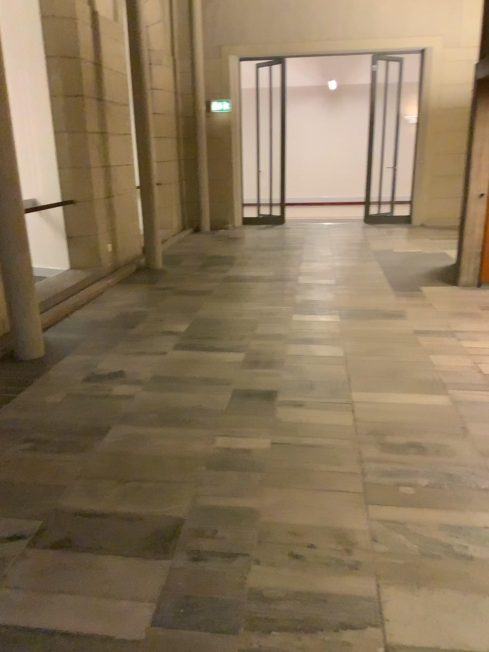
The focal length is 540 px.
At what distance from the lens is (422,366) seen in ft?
12.6

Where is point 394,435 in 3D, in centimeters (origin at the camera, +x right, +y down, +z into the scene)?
(82, 63, 293)

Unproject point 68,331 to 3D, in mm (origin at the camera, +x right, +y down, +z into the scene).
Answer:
(-1505, 106, 4668)

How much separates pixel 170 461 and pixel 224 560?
76 cm

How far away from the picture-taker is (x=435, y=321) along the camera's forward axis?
4.84m

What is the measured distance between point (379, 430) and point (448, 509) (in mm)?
707

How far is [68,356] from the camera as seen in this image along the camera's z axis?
4.09 metres

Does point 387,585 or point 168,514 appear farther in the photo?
point 168,514

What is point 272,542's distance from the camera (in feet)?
6.99

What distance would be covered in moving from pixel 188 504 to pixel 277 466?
1.66 feet

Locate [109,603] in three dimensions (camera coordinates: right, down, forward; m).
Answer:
(-0.46, 0.97, 1.85)

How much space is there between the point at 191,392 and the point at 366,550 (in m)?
1.66

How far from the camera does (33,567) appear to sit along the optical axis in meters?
2.00

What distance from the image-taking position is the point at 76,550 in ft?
6.86

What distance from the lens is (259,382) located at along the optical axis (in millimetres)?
3617

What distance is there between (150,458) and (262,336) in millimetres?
1949

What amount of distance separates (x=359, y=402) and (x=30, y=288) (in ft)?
8.41

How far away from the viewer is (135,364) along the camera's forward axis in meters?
3.93

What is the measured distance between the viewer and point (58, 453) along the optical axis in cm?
277
